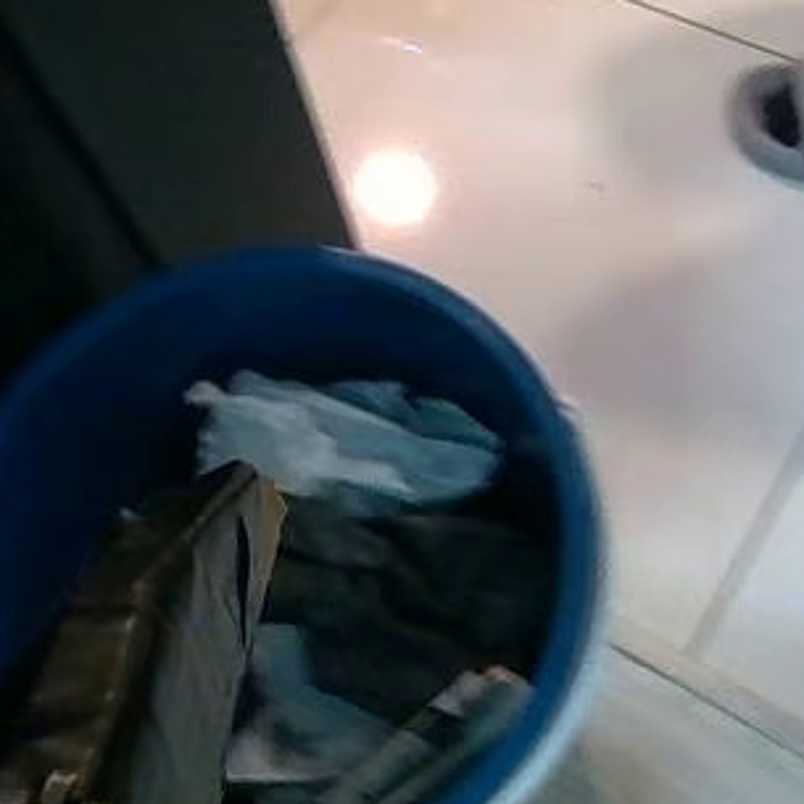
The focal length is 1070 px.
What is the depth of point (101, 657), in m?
0.07
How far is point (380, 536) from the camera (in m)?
0.55
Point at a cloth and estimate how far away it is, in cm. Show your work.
Pixel: (354, 444)
Edge pixels: (201, 435), (498, 457)
Size in pixels = √((498 − 201)² + (457 − 435)²) = 298 px
Real size ≈ 15.5 cm
Distance from the camera = focal length × real size / size in pixels = 1070 × 15.5 / 298 = 55.7 cm
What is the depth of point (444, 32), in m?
0.92
